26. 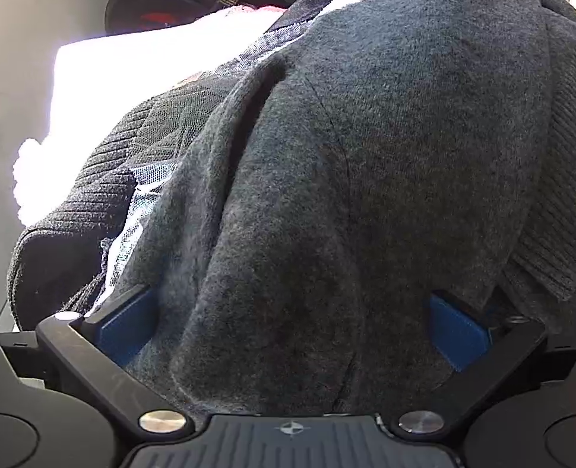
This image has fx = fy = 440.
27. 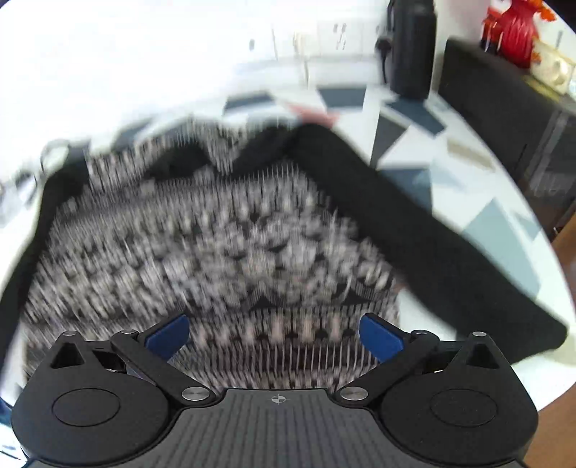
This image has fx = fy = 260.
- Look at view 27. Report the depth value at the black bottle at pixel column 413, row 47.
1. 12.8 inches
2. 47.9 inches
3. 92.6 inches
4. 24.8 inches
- 1. 12.8 inches
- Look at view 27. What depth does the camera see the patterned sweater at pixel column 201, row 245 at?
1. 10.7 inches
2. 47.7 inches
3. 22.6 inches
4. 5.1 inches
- 1. 10.7 inches
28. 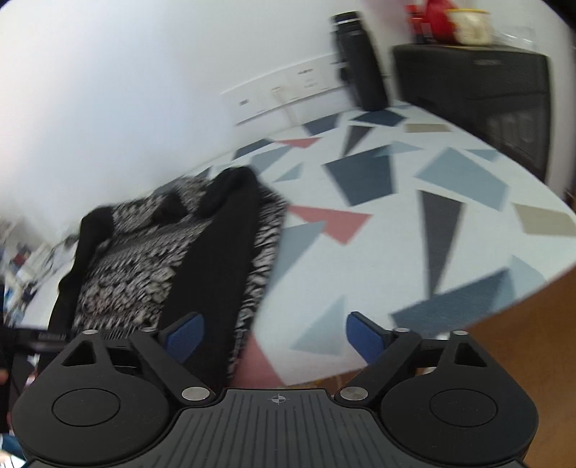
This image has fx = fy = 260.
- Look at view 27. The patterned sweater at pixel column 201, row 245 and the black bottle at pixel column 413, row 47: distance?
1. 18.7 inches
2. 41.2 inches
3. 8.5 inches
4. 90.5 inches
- 1. 18.7 inches
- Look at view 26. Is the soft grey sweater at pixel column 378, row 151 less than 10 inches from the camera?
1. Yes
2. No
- 1. Yes
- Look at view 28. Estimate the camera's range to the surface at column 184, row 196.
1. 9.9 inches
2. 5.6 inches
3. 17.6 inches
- 3. 17.6 inches
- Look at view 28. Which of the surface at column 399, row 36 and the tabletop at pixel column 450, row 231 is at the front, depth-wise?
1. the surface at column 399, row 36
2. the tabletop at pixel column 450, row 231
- 2. the tabletop at pixel column 450, row 231
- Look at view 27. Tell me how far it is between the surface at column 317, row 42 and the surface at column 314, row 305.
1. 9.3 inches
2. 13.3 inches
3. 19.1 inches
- 3. 19.1 inches
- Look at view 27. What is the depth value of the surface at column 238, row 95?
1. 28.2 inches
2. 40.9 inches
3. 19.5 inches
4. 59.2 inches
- 3. 19.5 inches
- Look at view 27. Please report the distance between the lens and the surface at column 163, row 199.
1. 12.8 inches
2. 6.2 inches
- 1. 12.8 inches
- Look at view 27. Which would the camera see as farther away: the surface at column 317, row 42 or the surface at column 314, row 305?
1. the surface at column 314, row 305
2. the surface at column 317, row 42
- 2. the surface at column 317, row 42
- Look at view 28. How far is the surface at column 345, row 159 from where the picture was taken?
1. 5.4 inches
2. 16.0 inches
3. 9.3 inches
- 2. 16.0 inches
